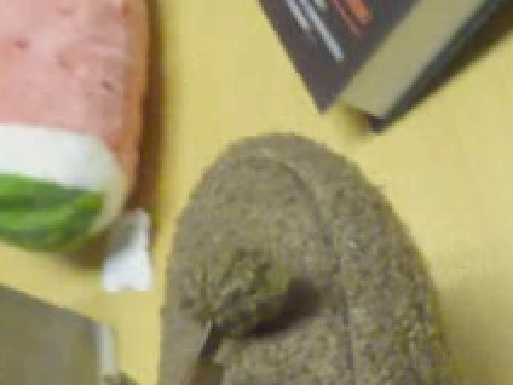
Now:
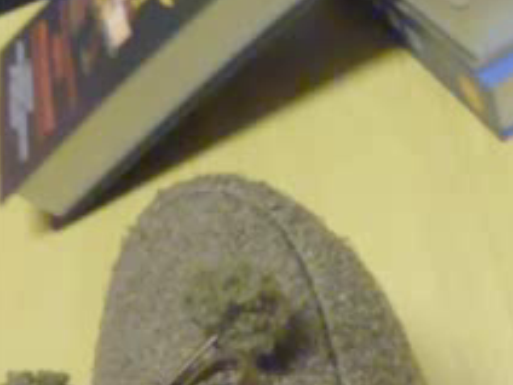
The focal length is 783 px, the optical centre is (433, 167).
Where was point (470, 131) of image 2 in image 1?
out of view
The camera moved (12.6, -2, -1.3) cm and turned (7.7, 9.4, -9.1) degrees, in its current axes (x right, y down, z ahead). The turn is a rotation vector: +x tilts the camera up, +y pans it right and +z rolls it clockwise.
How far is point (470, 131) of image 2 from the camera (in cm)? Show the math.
Match in image 1: out of view, so can't triangulate
Depth by eye ~ 39.9 cm
